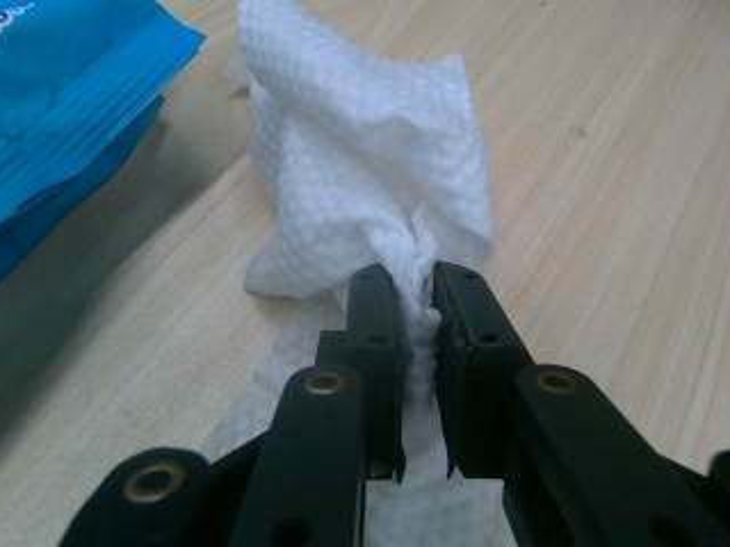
Any idea how far the white wipe at [372, 172] is from the point at [664, 33]?
A) 344 mm B) 185 mm C) 99 mm

B) 185 mm

So how far away from us is the point at [562, 149] in this picture?
A) 1639 mm B) 166 mm C) 765 mm D) 357 mm

B) 166 mm

Need the farther of the point at [138, 194] and the white wipe at [372, 172] from the camera.
A) the white wipe at [372, 172] B) the point at [138, 194]

B) the point at [138, 194]

The point at [138, 194] and the point at [49, 336]: distance?
A) 154 mm B) 22 mm C) 42 mm D) 80 mm

C) 42 mm

How far from the camera would you say the point at [701, 74] is?
A) 199 mm B) 125 mm

A) 199 mm

